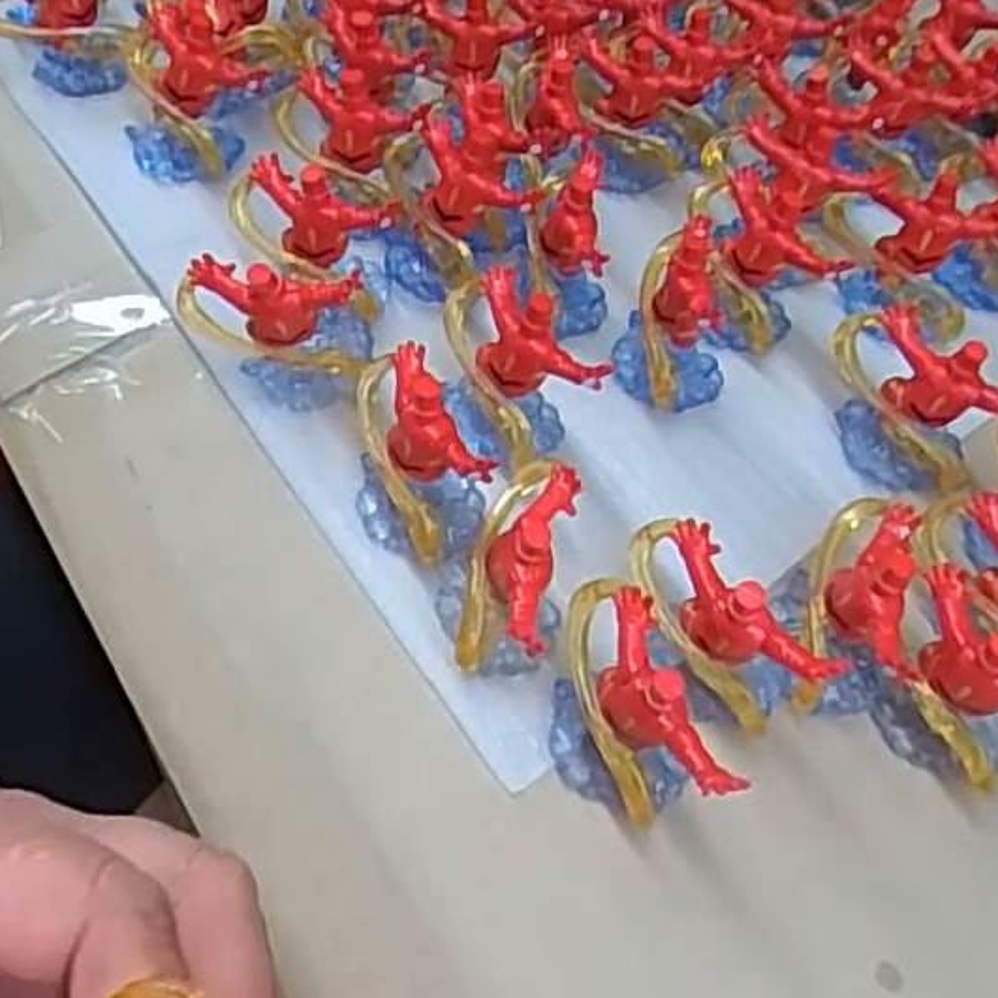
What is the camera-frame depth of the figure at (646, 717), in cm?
25.4
